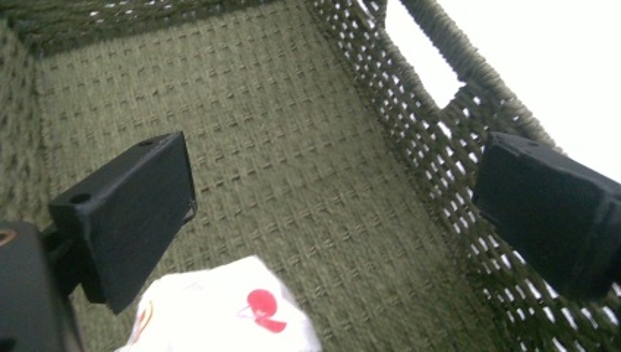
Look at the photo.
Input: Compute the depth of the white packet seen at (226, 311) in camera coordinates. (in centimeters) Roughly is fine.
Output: about 15cm
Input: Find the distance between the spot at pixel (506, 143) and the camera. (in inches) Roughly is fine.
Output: about 3in
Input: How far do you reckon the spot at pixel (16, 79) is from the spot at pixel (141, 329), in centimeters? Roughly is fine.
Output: about 21cm
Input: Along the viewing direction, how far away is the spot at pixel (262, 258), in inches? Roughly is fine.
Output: about 8in
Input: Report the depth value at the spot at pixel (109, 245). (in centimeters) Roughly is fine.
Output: about 6cm
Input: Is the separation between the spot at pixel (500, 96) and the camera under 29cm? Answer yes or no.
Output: yes
